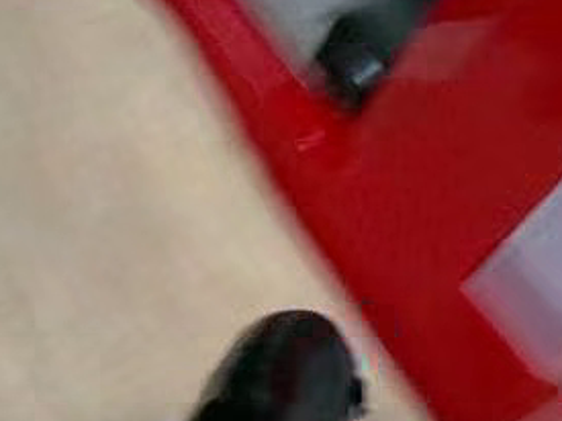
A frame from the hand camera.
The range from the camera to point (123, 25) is 12.4 inches.
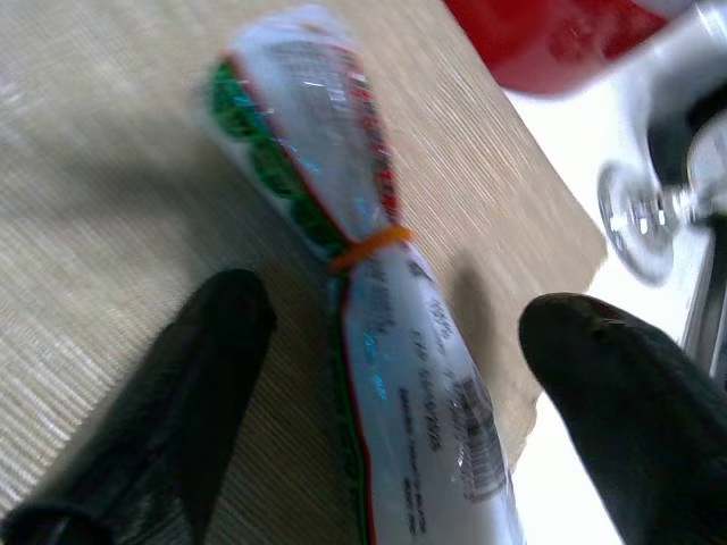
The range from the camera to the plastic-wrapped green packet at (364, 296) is 3.7 inches.
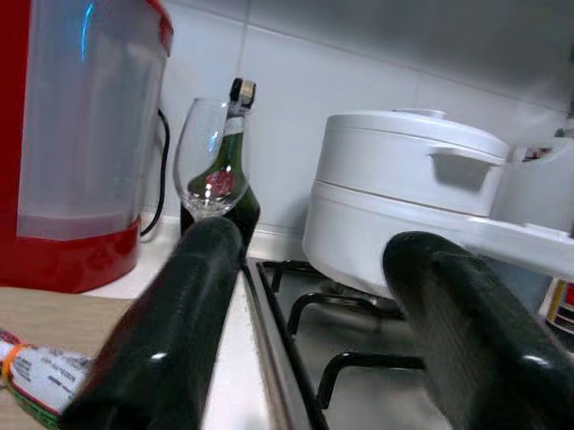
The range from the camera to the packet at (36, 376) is 7.3 inches.
